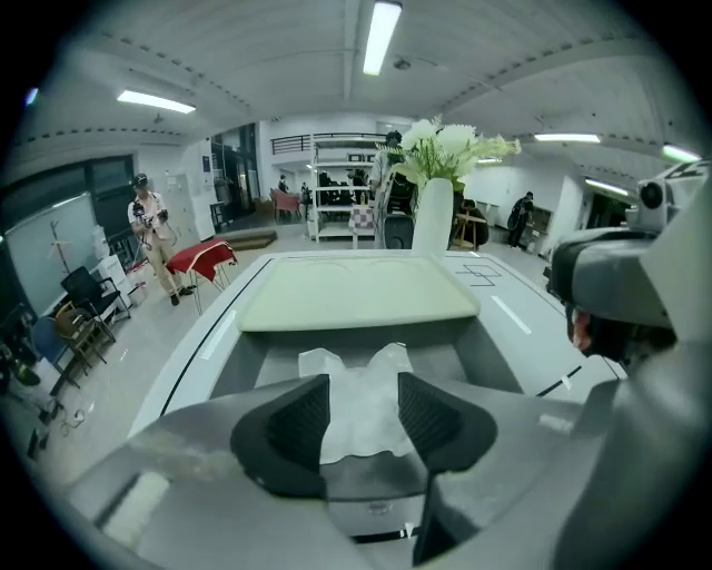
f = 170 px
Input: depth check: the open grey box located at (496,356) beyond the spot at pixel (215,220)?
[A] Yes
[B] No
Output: [B] No
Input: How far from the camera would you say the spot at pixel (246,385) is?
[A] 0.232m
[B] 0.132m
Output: [B] 0.132m
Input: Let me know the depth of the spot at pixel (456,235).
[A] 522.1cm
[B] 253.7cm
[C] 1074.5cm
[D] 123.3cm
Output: [B] 253.7cm
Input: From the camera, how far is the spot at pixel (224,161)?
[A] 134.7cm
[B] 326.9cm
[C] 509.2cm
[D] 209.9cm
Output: [B] 326.9cm
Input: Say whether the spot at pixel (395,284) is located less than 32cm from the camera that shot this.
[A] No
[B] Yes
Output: [B] Yes
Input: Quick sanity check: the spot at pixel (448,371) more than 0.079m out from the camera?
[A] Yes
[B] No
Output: [A] Yes
